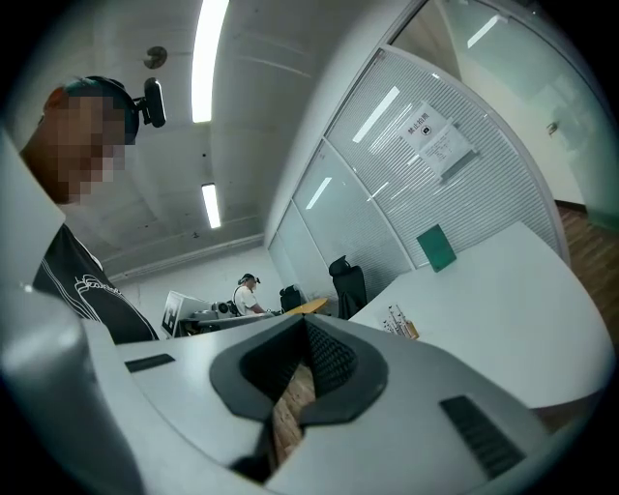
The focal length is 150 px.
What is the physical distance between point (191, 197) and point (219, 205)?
0.73 meters

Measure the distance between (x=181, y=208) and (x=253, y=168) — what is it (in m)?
2.04

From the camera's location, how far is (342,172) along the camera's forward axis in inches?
56.81

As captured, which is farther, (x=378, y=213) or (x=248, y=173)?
(x=248, y=173)

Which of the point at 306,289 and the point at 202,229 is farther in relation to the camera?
the point at 202,229

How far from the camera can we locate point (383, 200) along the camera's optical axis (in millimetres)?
1165

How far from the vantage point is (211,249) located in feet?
11.02

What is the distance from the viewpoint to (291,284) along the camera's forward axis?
343.5cm

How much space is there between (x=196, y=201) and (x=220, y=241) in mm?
1321

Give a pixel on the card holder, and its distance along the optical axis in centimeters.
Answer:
(400, 322), 38.9 centimeters

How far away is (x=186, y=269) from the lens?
3232 mm

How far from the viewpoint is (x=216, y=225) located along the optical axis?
2.87 meters

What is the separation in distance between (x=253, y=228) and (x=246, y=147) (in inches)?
90.47

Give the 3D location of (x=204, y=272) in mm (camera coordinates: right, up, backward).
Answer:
(-2774, -795, -3399)

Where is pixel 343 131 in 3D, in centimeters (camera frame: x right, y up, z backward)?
(36.6, 113.5, -126.4)

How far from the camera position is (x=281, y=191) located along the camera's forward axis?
262.8 cm

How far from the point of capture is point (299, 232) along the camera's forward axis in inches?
98.84

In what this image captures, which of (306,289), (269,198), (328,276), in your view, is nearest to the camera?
(328,276)
